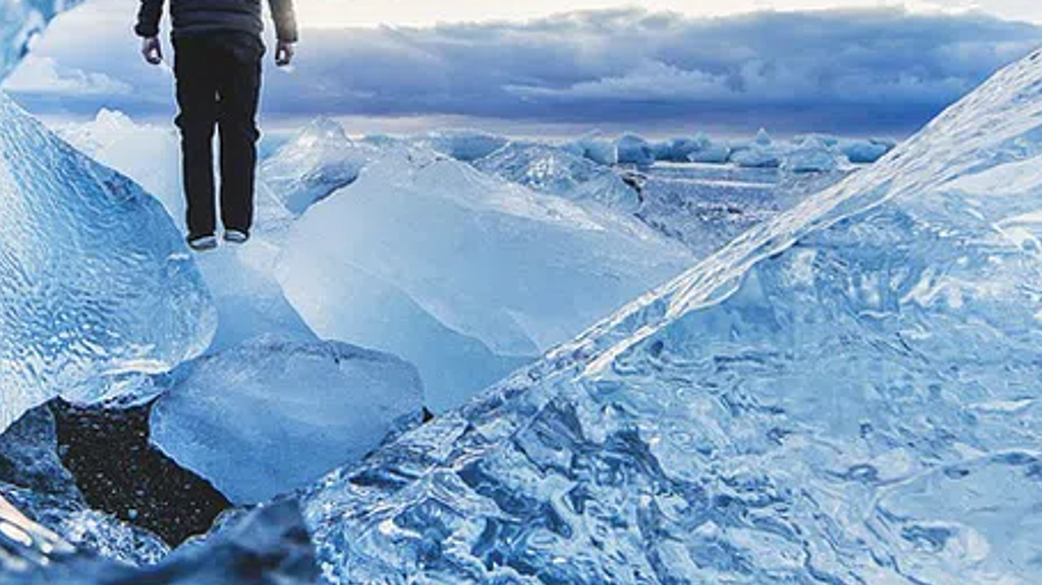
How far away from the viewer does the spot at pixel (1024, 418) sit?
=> 2.28 m.
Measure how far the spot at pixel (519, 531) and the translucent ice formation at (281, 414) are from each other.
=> 1.84 m.
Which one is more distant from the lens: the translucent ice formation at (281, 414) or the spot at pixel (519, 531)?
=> The translucent ice formation at (281, 414).
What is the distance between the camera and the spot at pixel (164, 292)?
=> 4.88 m.
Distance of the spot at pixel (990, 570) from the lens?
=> 2.22 m.
